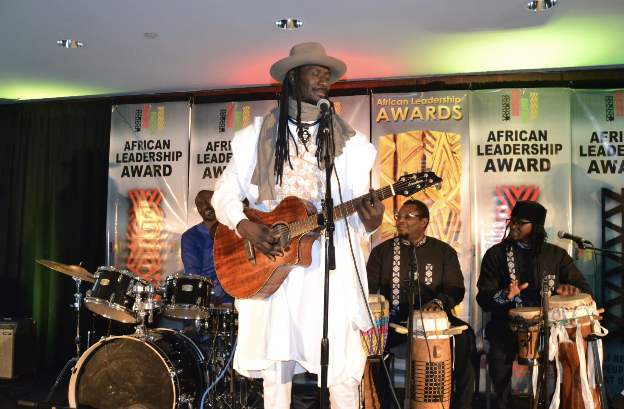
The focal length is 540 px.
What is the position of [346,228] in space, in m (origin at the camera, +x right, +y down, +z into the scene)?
(0.18, 0.13, 2.83)

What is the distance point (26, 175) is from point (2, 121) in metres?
0.89

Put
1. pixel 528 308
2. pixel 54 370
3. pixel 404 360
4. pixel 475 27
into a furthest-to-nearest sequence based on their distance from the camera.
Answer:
pixel 54 370, pixel 404 360, pixel 475 27, pixel 528 308

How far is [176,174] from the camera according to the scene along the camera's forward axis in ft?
21.9

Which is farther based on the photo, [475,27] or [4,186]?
[4,186]

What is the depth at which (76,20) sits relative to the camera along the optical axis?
4812 millimetres

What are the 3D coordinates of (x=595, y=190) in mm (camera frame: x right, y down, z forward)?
(3072, -150, 5824)

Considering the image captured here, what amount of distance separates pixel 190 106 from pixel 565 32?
427 cm

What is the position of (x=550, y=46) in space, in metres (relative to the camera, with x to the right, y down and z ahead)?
(2.41, -1.60, 5.45)

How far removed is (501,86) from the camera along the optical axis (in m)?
6.10

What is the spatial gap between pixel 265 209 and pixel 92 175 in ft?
16.1

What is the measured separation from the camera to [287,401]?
108 inches

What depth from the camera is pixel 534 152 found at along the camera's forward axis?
5926 mm

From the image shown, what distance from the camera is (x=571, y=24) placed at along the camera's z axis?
16.1 feet

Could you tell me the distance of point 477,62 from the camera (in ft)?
19.4

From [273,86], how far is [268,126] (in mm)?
3932

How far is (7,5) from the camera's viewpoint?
4.49 m

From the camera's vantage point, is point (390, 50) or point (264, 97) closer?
point (390, 50)

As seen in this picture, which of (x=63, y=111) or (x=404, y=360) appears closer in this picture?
(x=404, y=360)

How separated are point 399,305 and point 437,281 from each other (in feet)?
1.48

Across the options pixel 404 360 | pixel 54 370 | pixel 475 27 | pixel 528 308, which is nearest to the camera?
pixel 528 308

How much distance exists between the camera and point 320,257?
2799 millimetres

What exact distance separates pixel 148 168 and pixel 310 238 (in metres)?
4.50
